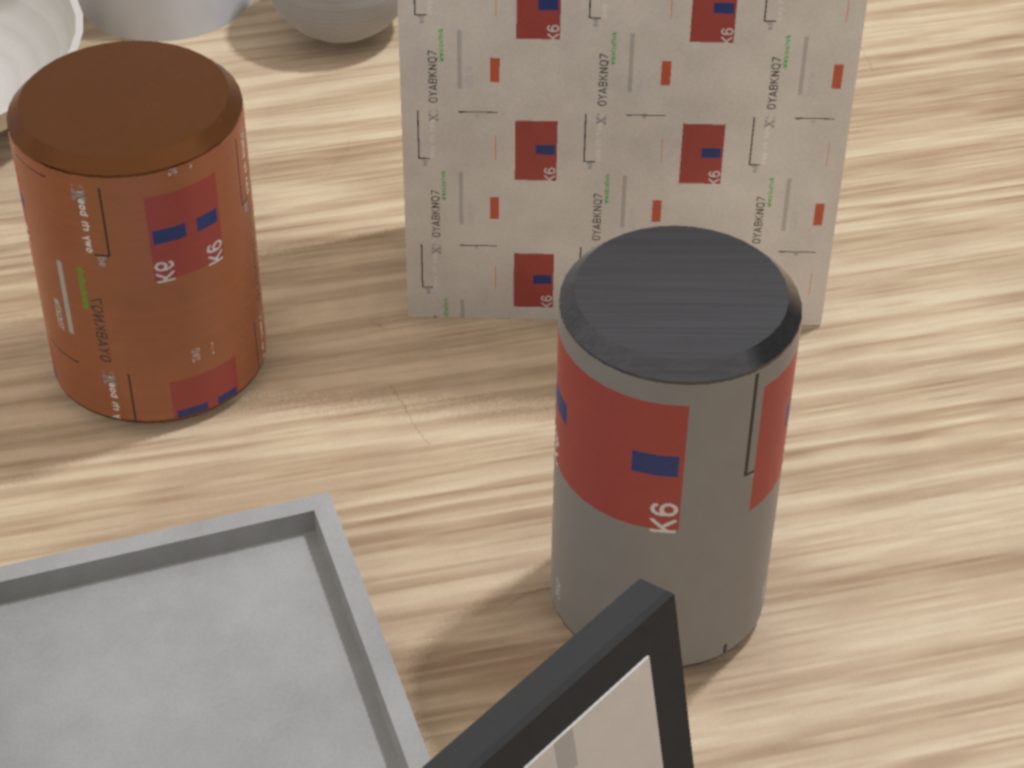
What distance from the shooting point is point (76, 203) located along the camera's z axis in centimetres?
61.5

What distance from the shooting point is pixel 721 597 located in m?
0.580

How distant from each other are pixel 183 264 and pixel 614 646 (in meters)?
0.322

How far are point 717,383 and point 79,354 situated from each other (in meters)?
0.242

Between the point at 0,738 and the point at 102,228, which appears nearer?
the point at 0,738

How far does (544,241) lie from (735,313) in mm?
173

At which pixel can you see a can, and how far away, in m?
(671, 428), 0.530 m

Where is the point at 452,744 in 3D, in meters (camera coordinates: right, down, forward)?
(-0.010, 0.060, 0.333)

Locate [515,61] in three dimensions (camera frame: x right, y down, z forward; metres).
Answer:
(0.001, -0.105, 0.649)

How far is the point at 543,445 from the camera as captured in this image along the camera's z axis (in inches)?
26.48

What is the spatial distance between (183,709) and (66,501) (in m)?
0.101

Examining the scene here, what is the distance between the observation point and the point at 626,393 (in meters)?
0.527

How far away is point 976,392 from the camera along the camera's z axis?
694 millimetres

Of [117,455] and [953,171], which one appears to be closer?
[117,455]

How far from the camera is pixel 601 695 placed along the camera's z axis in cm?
35.0

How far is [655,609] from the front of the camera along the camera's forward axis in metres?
0.355

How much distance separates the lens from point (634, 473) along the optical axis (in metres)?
0.544
